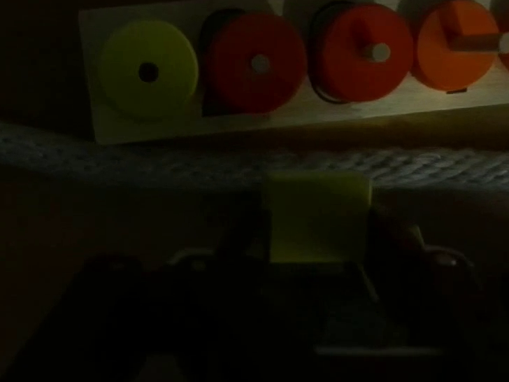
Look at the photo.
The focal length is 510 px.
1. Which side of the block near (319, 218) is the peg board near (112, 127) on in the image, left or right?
Left.
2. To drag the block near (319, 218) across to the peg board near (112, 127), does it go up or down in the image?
Up.
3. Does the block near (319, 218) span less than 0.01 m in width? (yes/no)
No.
